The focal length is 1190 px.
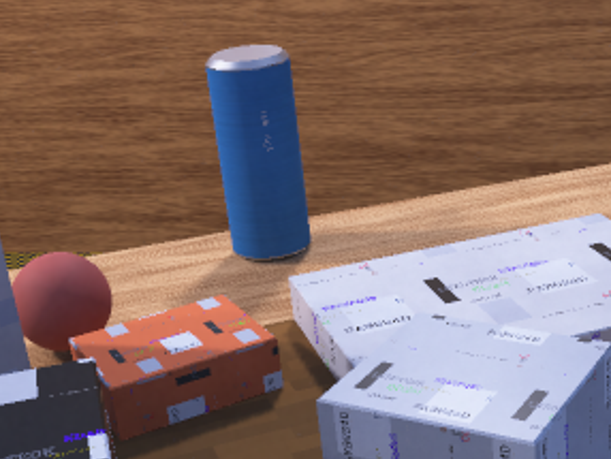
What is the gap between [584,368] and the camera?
357 millimetres

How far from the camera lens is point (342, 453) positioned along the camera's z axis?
360 millimetres

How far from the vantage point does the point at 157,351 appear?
613 mm

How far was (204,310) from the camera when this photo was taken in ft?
2.148

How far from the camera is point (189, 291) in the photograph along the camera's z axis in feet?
2.500
